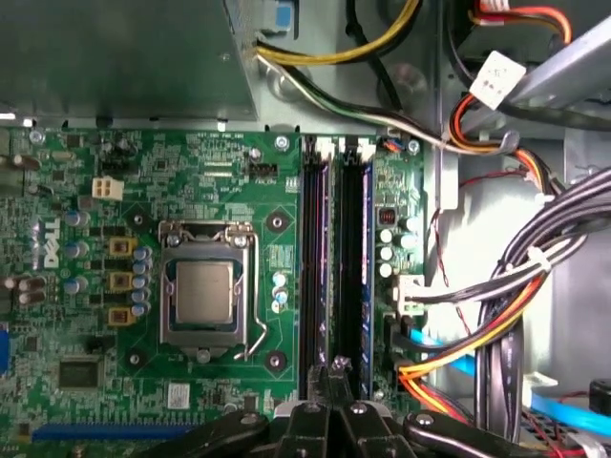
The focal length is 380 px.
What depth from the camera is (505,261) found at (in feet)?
0.550

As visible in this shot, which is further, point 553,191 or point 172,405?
point 172,405

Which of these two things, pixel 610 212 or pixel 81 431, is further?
pixel 81 431

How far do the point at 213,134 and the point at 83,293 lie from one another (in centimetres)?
11.1

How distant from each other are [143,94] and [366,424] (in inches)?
6.74

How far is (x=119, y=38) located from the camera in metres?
0.130

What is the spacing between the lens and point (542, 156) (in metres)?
0.201

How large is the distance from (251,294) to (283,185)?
0.202 feet

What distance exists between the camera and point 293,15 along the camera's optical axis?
221 mm

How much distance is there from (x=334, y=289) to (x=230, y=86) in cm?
11.4

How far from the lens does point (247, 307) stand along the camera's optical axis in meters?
0.202

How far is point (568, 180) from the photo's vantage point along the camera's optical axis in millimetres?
167

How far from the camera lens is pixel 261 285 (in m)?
0.205

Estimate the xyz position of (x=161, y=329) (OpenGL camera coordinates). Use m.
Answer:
(-0.075, -0.050, -0.198)

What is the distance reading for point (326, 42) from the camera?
0.221 m

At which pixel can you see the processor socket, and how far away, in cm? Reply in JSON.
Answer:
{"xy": [205, 297], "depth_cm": 19.9}

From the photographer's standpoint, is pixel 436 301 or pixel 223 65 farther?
pixel 436 301

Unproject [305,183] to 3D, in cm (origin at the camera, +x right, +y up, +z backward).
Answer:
(0.1, 2.7, -20.6)
